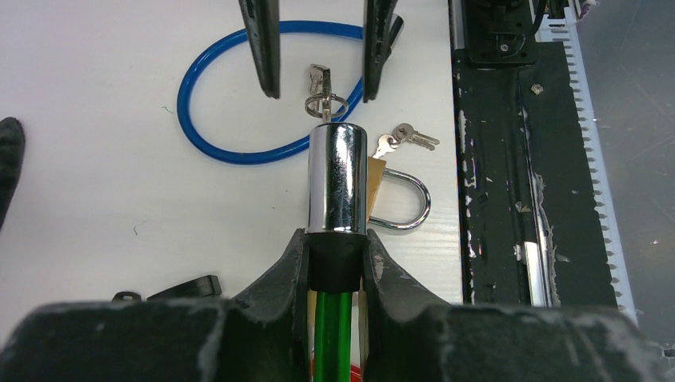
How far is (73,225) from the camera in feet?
1.132

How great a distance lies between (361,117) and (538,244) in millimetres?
202

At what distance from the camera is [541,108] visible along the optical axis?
33.7 centimetres

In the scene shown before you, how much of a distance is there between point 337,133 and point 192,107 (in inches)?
12.29

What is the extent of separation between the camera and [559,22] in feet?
1.217

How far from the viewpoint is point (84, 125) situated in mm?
386

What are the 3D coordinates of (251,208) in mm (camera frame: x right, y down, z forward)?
(-82, 17, 333)

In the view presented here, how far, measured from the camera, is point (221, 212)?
0.334 m

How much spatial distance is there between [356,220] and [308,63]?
12.24 inches

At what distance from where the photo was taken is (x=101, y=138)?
1.239ft

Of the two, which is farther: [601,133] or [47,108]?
[47,108]

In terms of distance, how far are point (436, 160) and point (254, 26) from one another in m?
0.253

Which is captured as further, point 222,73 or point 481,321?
point 222,73

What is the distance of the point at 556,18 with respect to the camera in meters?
0.374

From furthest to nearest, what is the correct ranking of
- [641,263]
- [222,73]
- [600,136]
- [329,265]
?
[222,73]
[600,136]
[641,263]
[329,265]

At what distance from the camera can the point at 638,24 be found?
36.0 centimetres

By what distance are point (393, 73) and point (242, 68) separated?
169 mm

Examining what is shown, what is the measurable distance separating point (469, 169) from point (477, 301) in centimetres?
12.0

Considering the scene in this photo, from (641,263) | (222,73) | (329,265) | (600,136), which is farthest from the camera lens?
(222,73)

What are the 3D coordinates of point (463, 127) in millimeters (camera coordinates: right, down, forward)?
(125, -63, 340)

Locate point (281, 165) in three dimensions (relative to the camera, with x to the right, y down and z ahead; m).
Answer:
(-0.055, -0.025, 0.345)

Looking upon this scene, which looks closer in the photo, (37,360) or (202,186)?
(37,360)

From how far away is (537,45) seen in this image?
1.171 ft
